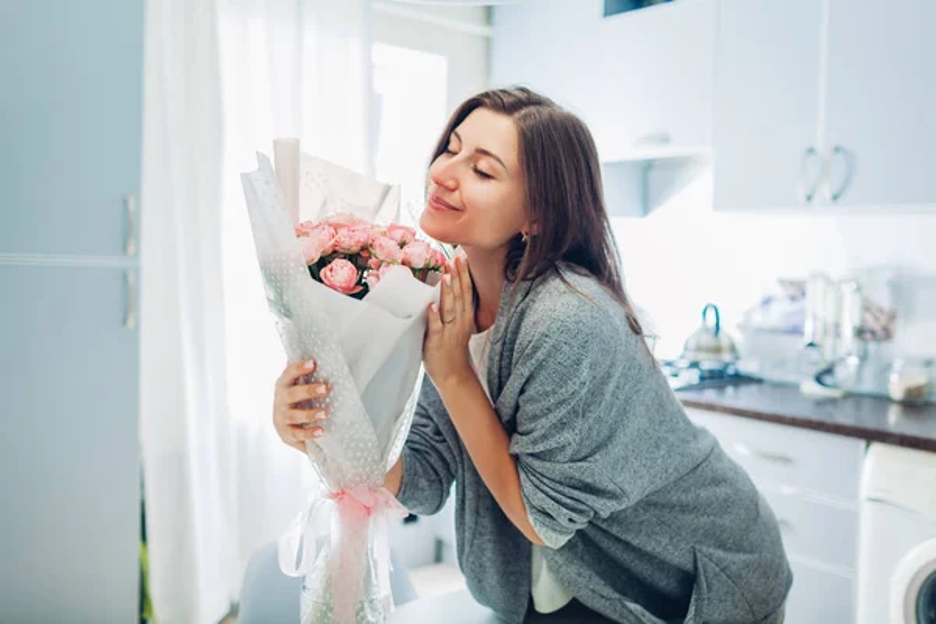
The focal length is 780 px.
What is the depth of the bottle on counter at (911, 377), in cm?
253.3
